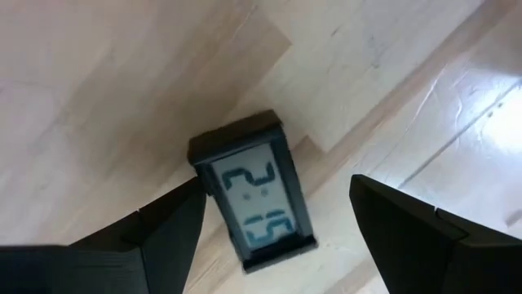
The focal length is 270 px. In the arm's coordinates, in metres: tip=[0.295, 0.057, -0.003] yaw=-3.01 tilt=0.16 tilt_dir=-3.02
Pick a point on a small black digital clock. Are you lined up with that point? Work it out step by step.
Small black digital clock: pixel (254, 196)
Going straight down, the gripper lands at: (285, 190)
Offset right in the picture ≈ -0.014 m
Offset up in the picture ≈ 0.003 m
Picture right, in the arm's axes = (cos(yaw), sin(yaw)) = (cos(-3.01), sin(-3.01)) = (-0.991, -0.131)
Picture up, in the arm's axes = (-sin(yaw), cos(yaw)) = (0.131, -0.991)
Move = offset right · picture right + offset up · picture up = -0.014 · (-0.991, -0.131) + 0.003 · (0.131, -0.991) = (0.014, -0.001) m
Target = tip + move = (0.295, 0.057) + (0.014, -0.001) = (0.309, 0.056) m
Length of the move = √(0.014² + (-0.001)²) = 0.014 m
Lined up (within 0.02 m)? 0.014 < 0.02, so yes
